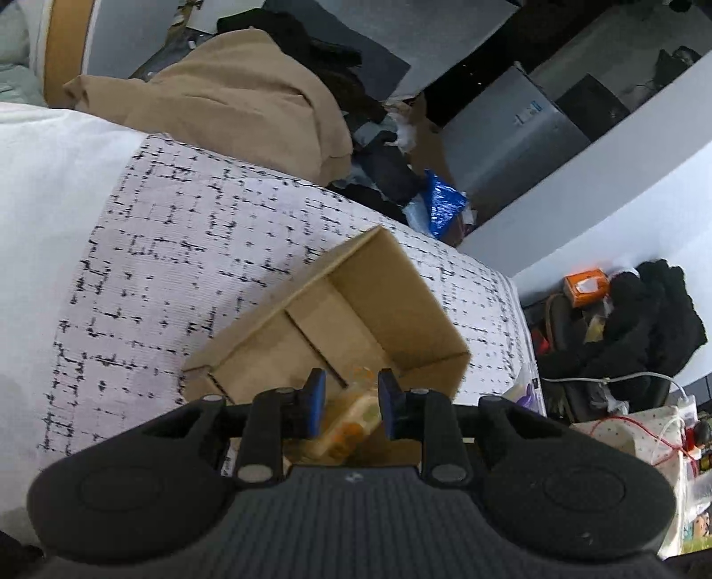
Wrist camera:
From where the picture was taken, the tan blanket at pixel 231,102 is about 43 centimetres away.
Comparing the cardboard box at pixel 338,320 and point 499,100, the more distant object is point 499,100.
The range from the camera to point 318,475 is 6 centimetres.
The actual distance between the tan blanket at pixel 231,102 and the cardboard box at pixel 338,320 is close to 39 centimetres.
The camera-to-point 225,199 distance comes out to 31 centimetres.
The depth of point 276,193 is 36 centimetres.
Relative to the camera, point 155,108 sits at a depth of 37 centimetres.
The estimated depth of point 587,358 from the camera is 68 centimetres.
